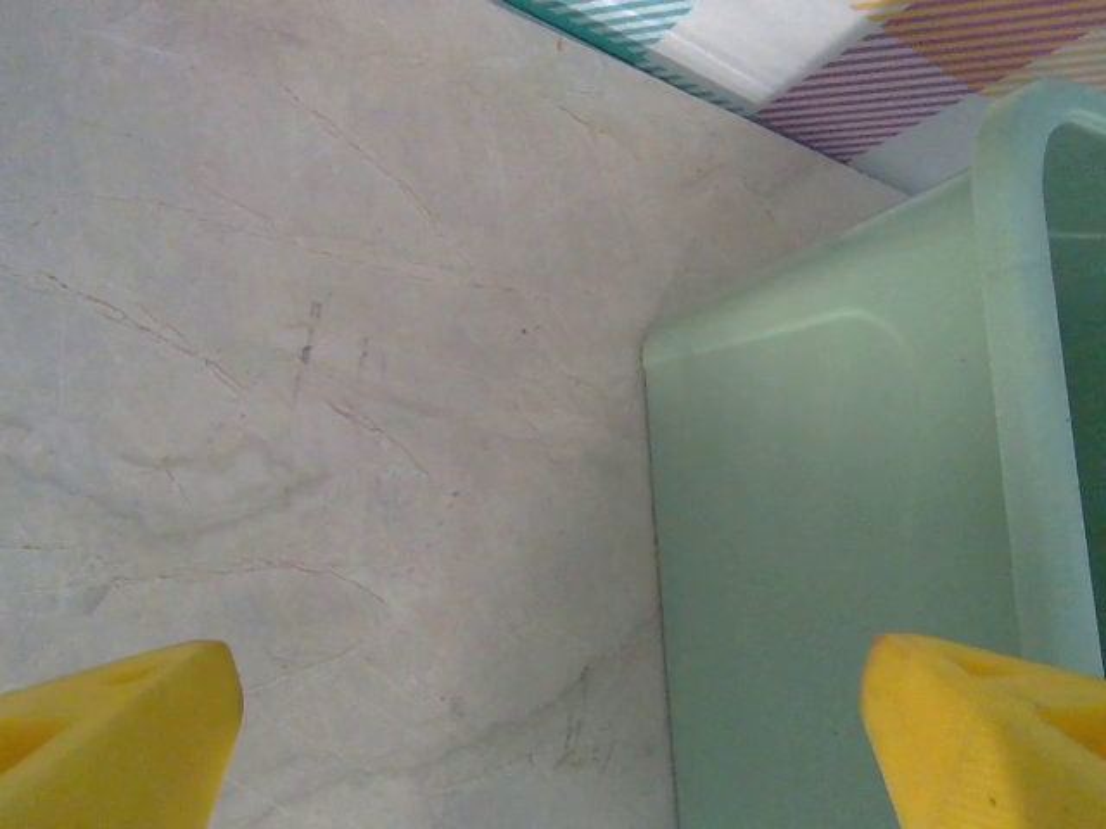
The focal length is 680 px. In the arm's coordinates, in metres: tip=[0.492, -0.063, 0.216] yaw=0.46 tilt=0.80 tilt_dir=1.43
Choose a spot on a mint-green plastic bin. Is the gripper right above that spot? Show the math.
Mint-green plastic bin: at (877, 423)
Where the gripper would land: (291, 590)
Gap right in the picture ~ 0.153 m
Gap up in the picture ~ 0.055 m
Picture right, in the arm's axes = (cos(yaw), sin(yaw)) = (cos(0.46), sin(0.46)) = (0.896, 0.444)
Picture up, in the arm's axes = (-sin(yaw), cos(yaw)) = (-0.444, 0.896)
Move = gap right * picture right + gap up * picture up = 0.153 * (0.896, 0.444) + 0.055 * (-0.444, 0.896) = (0.113, 0.117) m
New position = tip + move = (0.492, -0.063) + (0.113, 0.117) = (0.605, 0.054) m
Length of the move = sqrt(0.113**2 + 0.117**2) = 0.163 m
Lined up (within 0.02 m)? 0.163 >= 0.02, so no
